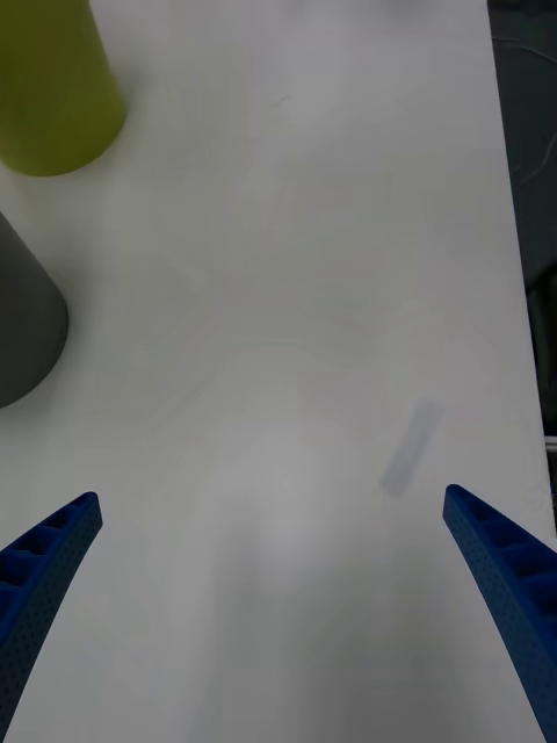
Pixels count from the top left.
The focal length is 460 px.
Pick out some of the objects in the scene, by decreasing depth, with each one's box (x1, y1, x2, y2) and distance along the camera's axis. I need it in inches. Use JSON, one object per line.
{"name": "olive green cup", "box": [0, 0, 125, 176], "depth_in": 17.5}
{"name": "dark gray cup", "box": [0, 214, 68, 407], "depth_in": 14.9}

